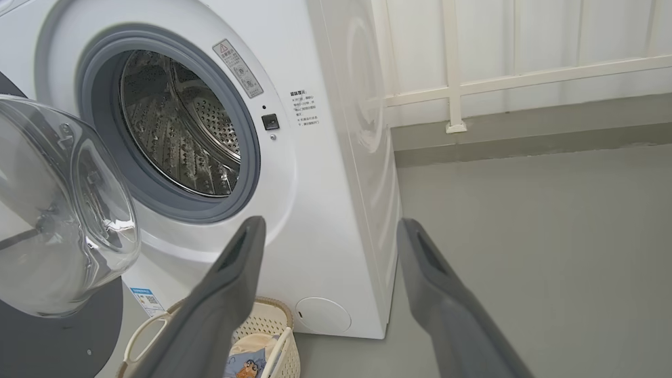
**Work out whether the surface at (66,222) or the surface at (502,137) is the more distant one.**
the surface at (502,137)

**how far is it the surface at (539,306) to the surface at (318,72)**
roughly 58.7 centimeters

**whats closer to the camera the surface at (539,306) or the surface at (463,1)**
the surface at (539,306)

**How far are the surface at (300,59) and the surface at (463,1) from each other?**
roughly 94.6 centimeters

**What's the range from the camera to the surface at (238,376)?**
roughly 57.6 centimeters

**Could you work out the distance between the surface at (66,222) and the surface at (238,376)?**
roughly 37.9 centimeters

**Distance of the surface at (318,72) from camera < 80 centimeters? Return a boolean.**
true

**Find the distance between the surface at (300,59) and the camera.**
roughly 38.8 centimeters

